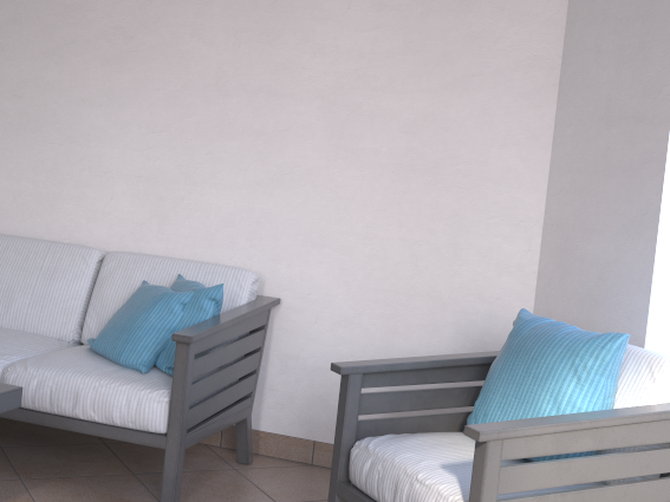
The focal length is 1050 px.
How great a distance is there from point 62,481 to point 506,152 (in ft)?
6.55

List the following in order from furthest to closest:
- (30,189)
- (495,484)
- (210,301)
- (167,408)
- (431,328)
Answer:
(30,189) → (431,328) → (210,301) → (167,408) → (495,484)

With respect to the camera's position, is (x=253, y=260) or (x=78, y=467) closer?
(x=78, y=467)

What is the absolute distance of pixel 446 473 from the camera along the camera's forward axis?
285cm

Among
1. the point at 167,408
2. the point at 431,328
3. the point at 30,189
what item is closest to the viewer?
the point at 167,408

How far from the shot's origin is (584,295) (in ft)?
12.1

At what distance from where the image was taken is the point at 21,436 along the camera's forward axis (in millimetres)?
4218

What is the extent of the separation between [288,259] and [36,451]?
121cm

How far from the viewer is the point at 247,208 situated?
4.26 m

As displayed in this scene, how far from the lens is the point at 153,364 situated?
3.73 metres

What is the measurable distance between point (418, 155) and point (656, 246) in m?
1.03

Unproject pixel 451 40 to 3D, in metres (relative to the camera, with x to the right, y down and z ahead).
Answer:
(0.45, -0.81, 3.98)

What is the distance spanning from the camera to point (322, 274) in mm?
4179

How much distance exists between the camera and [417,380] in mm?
3349

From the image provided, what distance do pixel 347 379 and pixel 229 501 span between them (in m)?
0.80

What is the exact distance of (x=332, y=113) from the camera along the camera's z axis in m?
4.14

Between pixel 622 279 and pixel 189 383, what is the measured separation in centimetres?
149

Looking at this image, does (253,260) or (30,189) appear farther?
(30,189)

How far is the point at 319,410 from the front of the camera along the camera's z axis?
421 cm

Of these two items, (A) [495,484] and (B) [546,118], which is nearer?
(A) [495,484]

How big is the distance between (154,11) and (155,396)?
5.59 feet

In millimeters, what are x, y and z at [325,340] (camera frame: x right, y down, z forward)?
(-37, 356, 4188)

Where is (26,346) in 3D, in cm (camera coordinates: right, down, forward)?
(-115, 36, 397)
